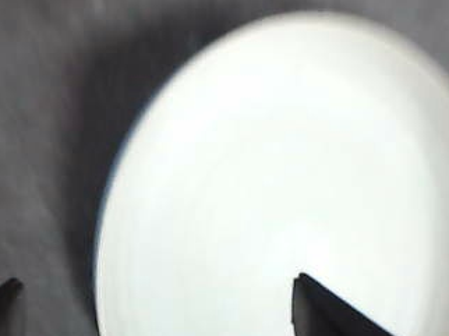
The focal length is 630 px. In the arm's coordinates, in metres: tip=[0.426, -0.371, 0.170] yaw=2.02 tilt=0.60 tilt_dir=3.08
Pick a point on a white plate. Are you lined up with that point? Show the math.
White plate: at (310, 145)
Spot straight below the gripper: (54, 267)
Error right in the image ≈ 0.115 m
Error up in the image ≈ 0.054 m
Image right, in the arm's axes = (cos(yaw), sin(yaw)) = (cos(2.02), sin(2.02)) = (-0.434, 0.901)
Image up, in the arm's axes = (-sin(yaw), cos(yaw)) = (-0.901, -0.434)
Move = error right × image right + error up × image up = 0.115 × (-0.434, 0.901) + 0.054 × (-0.901, -0.434) = (-0.099, 0.080) m
Target = tip + move = (0.426, -0.371) + (-0.099, 0.080) = (0.327, -0.291) m
Length of the move = √((-0.099)² + 0.080²) = 0.127 m
Lined up (within 0.02 m)? 0.127 ≥ 0.02, so no
